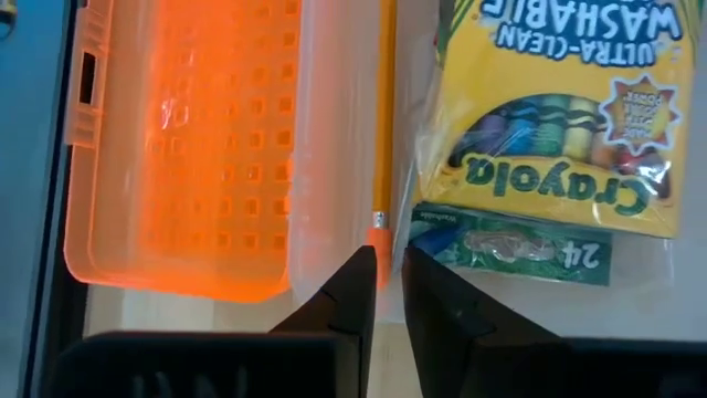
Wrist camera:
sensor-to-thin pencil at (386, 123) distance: 15.2 cm
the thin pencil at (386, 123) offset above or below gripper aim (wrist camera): up 3.5 cm
